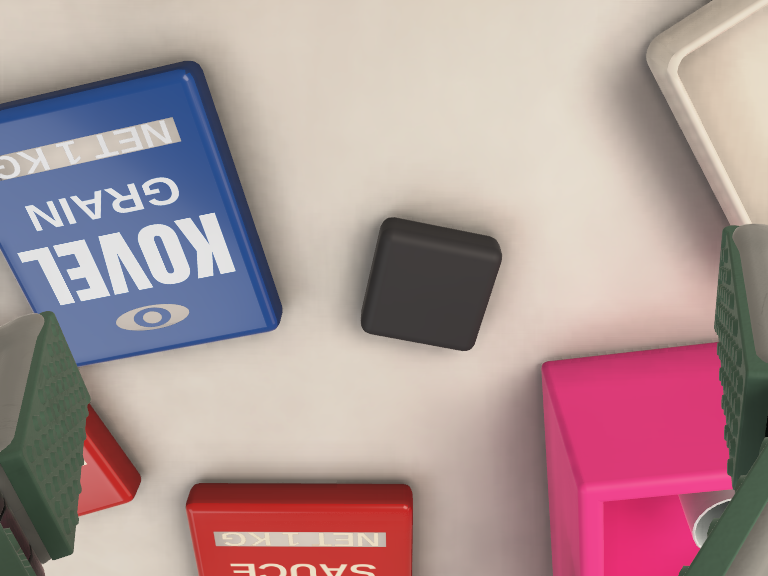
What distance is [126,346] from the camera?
1.628 ft

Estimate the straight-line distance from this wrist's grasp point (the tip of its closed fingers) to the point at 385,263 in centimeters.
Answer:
30.6

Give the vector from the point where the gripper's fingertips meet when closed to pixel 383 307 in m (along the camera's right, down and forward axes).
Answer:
(0.000, 0.007, 0.320)

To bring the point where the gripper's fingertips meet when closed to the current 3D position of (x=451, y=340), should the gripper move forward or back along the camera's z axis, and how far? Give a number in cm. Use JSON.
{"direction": "forward", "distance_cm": 33.2}

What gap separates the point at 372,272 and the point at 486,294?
7.5 cm

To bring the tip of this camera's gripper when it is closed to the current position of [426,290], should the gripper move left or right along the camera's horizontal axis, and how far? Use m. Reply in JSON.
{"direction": "right", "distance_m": 0.027}

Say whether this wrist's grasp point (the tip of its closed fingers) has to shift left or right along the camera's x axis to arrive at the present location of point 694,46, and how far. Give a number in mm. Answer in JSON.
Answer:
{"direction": "right", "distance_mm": 162}

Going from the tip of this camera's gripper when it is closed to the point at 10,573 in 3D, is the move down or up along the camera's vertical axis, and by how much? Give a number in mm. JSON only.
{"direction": "down", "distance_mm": 30}

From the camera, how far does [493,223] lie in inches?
18.93

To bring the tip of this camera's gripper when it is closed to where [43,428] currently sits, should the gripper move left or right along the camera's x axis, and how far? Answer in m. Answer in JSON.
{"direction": "left", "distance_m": 0.061}

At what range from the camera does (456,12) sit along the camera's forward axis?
417mm

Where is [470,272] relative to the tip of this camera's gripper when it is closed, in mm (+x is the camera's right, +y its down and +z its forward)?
(55, -16, 307)

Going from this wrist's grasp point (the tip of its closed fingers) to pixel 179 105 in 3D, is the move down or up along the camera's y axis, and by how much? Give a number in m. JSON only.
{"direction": "up", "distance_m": 0.110}

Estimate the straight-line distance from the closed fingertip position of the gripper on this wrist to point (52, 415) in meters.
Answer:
0.068

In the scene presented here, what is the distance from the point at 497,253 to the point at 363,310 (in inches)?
3.79

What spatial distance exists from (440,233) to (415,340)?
76mm

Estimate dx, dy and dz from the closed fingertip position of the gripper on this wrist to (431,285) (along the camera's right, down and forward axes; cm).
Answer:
(3.1, -0.8, 31.2)

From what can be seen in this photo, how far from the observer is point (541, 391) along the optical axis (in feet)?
1.794

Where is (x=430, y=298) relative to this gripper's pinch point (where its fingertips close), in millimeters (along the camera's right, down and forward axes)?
(30, 1, 316)

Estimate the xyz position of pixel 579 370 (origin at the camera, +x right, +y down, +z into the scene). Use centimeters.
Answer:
(13.7, 5.8, 51.4)
